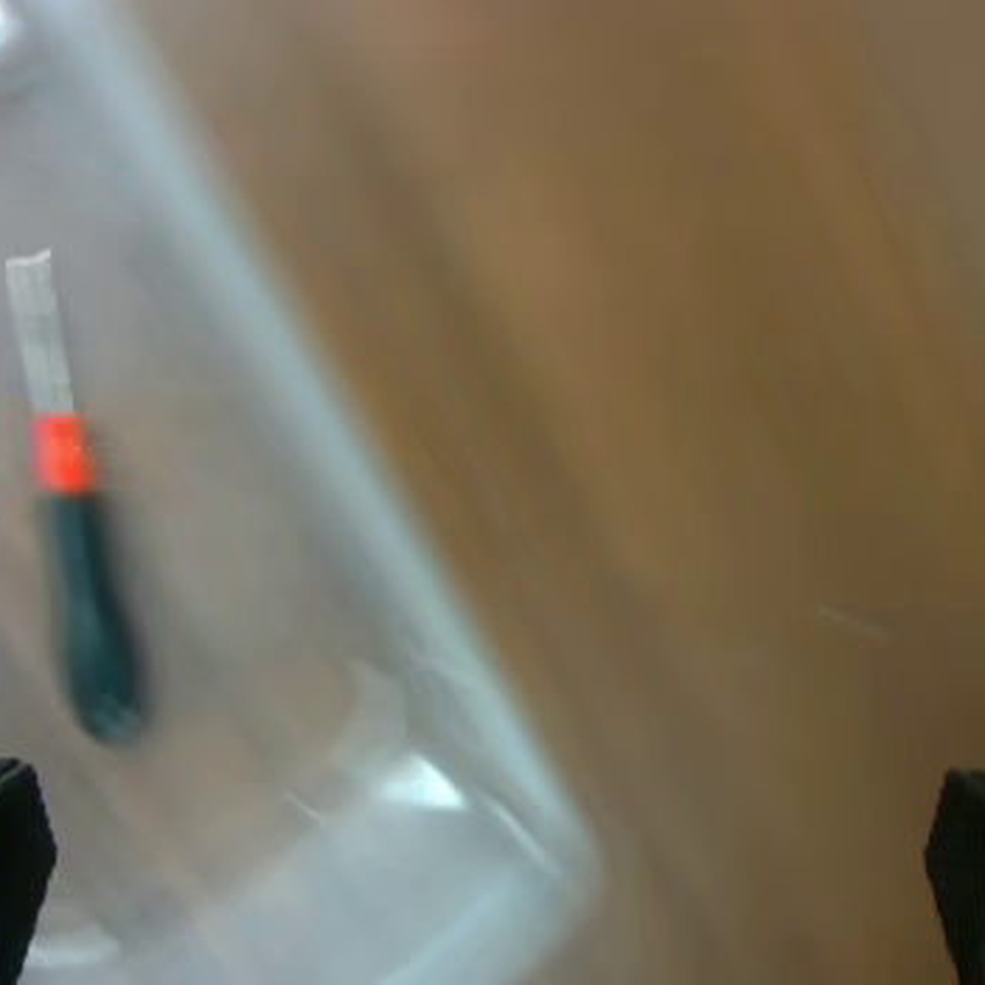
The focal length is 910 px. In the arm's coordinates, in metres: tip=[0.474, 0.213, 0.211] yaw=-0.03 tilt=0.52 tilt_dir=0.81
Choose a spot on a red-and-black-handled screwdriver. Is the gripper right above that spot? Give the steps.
Red-and-black-handled screwdriver: pixel (102, 674)
Going straight down, the gripper lands at: (252, 551)
Error right in the picture ~ -0.046 m
Error up in the picture ~ -0.036 m
Picture right, in the arm's axes = (cos(yaw), sin(yaw)) = (cos(-0.03), sin(-0.03)) = (1.000, -0.030)
Picture up, in the arm's axes = (-sin(yaw), cos(yaw)) = (0.030, 1.000)
Move = error right * picture right + error up * picture up = -0.046 * (1.000, -0.030) + (-0.036) * (0.030, 1.000) = (-0.047, -0.035) m
Target = tip + move = (0.474, 0.213) + (-0.047, -0.035) = (0.427, 0.178) m
Distance to move = sqrt((-0.047)**2 + (-0.035)**2) = 0.059 m
Lined up (within 0.02 m)? 0.059 >= 0.02, so no
